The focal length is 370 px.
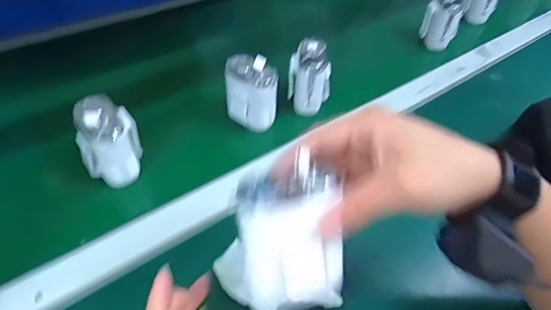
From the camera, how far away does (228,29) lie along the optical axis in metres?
0.879

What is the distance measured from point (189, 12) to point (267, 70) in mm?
448

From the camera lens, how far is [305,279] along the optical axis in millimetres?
234

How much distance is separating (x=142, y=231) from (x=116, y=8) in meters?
0.483

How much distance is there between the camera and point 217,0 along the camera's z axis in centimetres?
82.0

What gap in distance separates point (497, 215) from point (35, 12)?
73.0 centimetres

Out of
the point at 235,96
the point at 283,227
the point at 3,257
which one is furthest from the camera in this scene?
the point at 3,257

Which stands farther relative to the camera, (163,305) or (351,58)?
(351,58)

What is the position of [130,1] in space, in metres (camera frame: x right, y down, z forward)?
(-0.270, -0.287, 0.694)

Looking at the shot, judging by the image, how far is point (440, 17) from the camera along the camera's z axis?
0.605 meters

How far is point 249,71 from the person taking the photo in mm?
451

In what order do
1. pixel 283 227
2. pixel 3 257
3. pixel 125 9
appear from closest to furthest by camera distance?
pixel 283 227, pixel 3 257, pixel 125 9

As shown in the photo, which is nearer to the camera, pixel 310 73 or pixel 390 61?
pixel 310 73

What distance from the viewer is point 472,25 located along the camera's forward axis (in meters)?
0.709

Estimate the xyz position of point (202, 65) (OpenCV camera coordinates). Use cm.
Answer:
(-17.2, -21.4, 88.7)

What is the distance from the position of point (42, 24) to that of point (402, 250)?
0.682 metres

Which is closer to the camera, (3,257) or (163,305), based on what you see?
(163,305)

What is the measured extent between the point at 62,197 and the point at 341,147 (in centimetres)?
55.2

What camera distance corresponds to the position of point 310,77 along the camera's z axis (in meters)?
0.474

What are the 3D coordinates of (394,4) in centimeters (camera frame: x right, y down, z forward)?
(36.9, -46.5, 111.3)

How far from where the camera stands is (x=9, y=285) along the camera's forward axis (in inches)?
13.93

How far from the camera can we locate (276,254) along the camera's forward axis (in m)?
0.228

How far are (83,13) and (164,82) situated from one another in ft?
0.730
